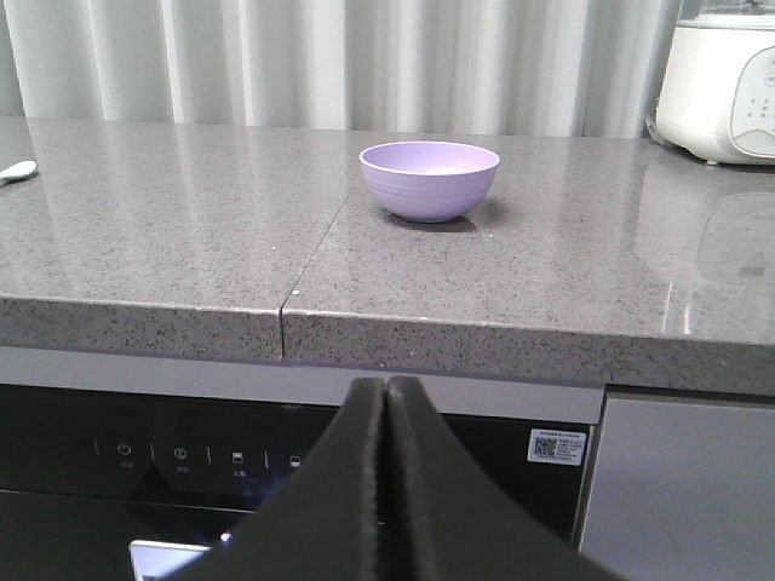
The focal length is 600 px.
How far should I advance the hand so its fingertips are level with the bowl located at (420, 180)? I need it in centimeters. 41.2 centimeters.
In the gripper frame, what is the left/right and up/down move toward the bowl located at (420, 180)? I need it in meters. 0.036 meters to the right and 0.042 meters down.
